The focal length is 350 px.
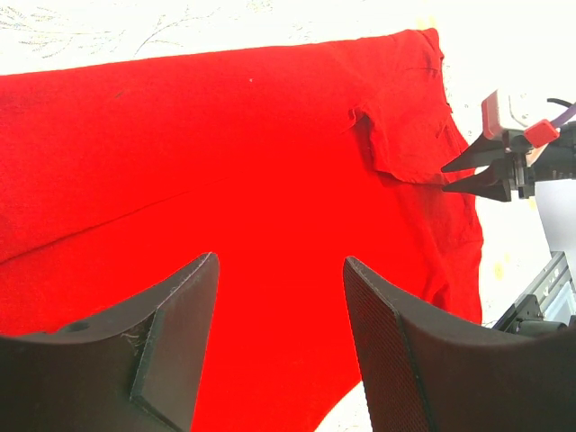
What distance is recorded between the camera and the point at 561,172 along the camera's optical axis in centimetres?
35.1

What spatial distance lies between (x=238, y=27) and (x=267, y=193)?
0.16 meters

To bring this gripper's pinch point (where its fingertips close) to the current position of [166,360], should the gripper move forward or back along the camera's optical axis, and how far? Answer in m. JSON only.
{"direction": "back", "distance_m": 0.063}

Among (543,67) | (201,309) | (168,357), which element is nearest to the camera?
(168,357)

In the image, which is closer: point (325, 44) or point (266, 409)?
point (266, 409)

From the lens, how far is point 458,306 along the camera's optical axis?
0.45m

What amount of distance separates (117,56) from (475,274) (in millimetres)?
518

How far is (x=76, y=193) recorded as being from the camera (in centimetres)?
22.8

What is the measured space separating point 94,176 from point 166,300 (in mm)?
180

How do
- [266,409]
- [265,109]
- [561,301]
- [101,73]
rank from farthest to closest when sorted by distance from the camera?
[561,301] → [265,109] → [266,409] → [101,73]

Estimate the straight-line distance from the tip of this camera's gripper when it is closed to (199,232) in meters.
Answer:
0.14

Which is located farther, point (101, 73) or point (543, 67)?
point (543, 67)

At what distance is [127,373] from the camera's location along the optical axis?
0.07m

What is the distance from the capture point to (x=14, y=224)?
20.7cm

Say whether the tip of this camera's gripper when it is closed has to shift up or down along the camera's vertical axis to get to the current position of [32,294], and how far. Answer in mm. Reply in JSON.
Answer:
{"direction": "down", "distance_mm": 27}

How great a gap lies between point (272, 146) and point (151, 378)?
27.2cm

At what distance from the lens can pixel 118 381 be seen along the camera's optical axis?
61 mm

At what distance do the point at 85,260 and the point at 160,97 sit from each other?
0.13 meters

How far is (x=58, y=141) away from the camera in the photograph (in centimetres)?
22.7

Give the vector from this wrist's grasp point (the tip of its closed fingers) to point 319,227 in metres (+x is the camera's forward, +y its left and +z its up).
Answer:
(0.199, -0.039, 0.010)

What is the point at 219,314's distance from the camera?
0.28 metres

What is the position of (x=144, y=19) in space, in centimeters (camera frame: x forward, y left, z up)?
(27.9, 10.9, 16.0)

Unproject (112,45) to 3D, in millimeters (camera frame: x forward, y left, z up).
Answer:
(262, 126, 130)

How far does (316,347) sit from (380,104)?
293mm

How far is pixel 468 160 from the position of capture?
425mm

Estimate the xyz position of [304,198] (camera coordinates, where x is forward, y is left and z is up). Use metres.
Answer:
(0.344, -0.023, 0.020)
